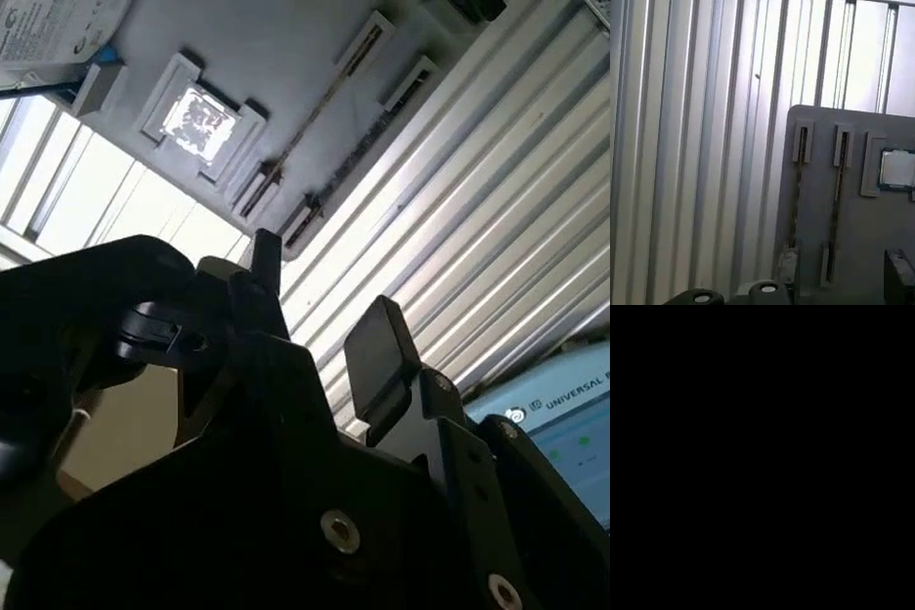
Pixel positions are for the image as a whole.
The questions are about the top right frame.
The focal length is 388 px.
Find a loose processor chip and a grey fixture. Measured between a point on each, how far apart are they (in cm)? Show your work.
Loose processor chip: pixel (896, 167), depth: about 34.5 cm
Grey fixture: pixel (892, 239), depth: about 36.2 cm
Offset in the image plane: about 6.8 cm
Depth offset = 36.2 - 34.5 = 1.7 cm
Total distance = sqrt(offset in the image plane^2 + depth offset^2) = sqrt(6.8^2 + 1.7^2) = 7.0 cm
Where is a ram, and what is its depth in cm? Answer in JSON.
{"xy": [835, 199], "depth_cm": 35.3}
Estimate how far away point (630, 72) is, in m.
0.350
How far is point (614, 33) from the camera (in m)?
0.346
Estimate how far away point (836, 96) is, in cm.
35.7
